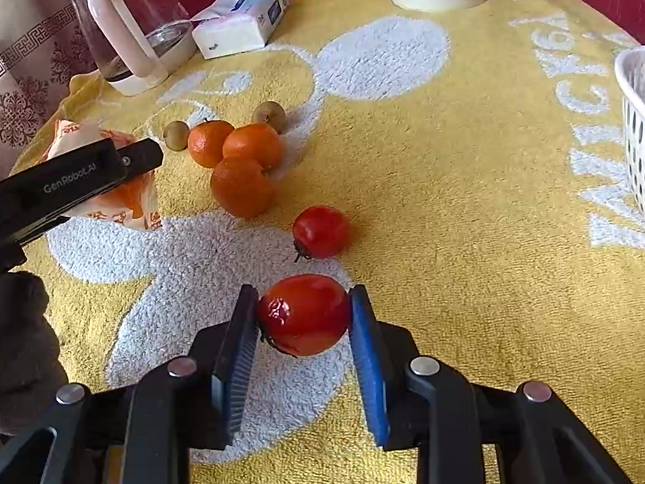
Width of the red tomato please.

3.0 cm

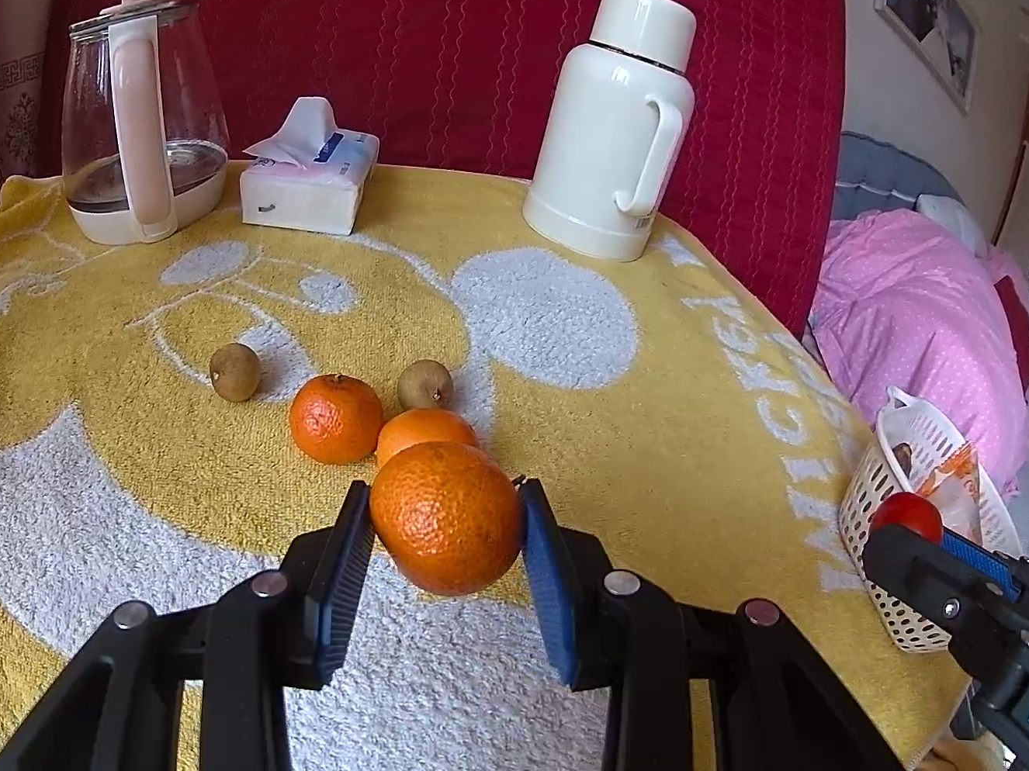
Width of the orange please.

3.2 cm

